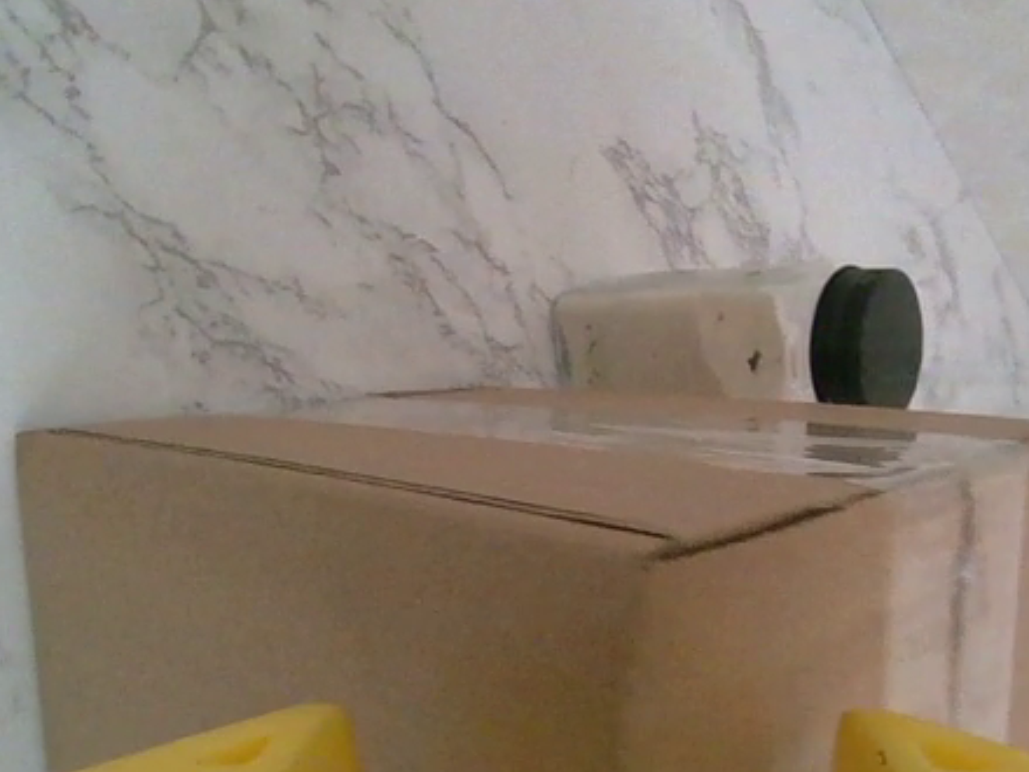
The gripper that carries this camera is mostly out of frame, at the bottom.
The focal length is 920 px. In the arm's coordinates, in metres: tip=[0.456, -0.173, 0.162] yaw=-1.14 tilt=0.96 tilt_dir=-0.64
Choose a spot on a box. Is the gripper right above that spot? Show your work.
Box: pixel (597, 616)
Where the gripper would land: (594, 756)
Gap right in the picture: about -0.004 m
Gap up in the picture: about 0.016 m
Picture right, in the arm's axes = (cos(yaw), sin(yaw)) = (cos(-1.14), sin(-1.14)) = (0.418, -0.909)
Picture up, in the arm's axes = (-sin(yaw), cos(yaw)) = (0.909, 0.418)
Move = gap right * picture right + gap up * picture up = -0.004 * (0.418, -0.909) + 0.016 * (0.909, 0.418) = (0.013, 0.010) m
New position = tip + move = (0.456, -0.173) + (0.013, 0.010) = (0.469, -0.163) m
Length of the move = sqrt(0.013^2 + 0.010^2) = 0.016 m
Lined up (within 0.02 m)? 0.016 < 0.02, so yes
